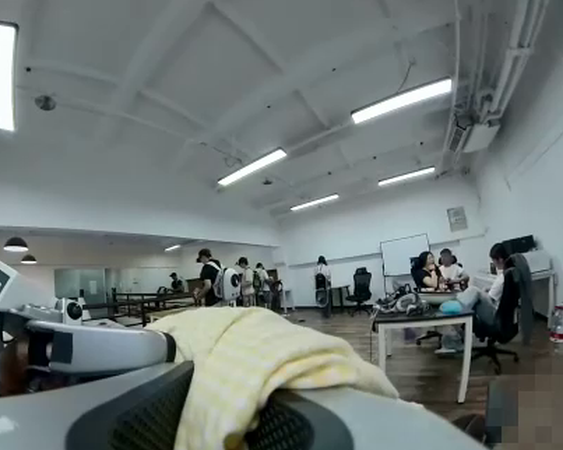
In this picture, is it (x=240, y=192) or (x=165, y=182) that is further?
(x=240, y=192)

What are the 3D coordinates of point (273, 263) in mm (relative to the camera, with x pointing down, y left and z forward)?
(1078, 214, 5974)

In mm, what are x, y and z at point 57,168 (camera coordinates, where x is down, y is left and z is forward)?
(-1034, 3181, 1995)

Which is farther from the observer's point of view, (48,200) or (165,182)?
(165,182)

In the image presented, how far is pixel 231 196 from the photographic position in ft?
16.781

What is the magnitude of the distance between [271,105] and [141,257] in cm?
532.9

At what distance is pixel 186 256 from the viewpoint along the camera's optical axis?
549.0 centimetres

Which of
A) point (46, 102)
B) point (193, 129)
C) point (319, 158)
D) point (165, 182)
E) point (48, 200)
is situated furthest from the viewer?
point (319, 158)

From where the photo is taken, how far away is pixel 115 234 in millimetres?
2708

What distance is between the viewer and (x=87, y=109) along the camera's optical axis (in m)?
1.402

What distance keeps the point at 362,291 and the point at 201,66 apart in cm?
548.5

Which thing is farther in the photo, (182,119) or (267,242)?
(267,242)

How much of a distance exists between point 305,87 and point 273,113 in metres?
0.644

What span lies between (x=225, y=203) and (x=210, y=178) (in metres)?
0.778

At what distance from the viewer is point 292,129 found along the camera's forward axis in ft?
12.116

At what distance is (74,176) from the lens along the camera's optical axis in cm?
220.5

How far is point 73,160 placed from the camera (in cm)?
221.6

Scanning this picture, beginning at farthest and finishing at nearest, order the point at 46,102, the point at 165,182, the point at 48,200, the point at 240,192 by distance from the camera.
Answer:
the point at 240,192, the point at 165,182, the point at 48,200, the point at 46,102

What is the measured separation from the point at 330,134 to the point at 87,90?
373.6 centimetres

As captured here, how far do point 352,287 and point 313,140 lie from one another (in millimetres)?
3742

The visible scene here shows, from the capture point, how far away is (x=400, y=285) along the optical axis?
4.894 metres

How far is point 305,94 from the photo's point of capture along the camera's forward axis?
3.004 metres

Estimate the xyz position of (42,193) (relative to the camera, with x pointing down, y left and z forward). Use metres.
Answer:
(-0.623, 3.226, 1.750)
